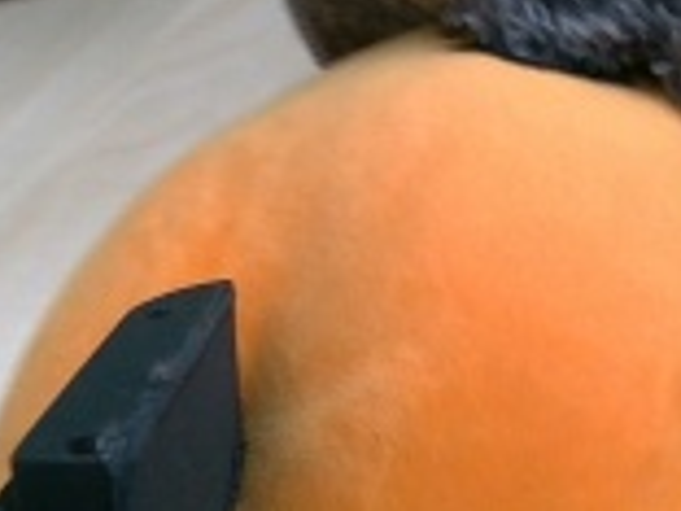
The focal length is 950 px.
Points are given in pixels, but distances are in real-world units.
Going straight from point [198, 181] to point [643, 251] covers 5.0 cm.
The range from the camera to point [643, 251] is 9.0 cm.
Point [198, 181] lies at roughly 10.9 cm from the camera.
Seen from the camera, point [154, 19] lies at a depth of 29.6 cm.
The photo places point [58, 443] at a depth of 6.6 cm.
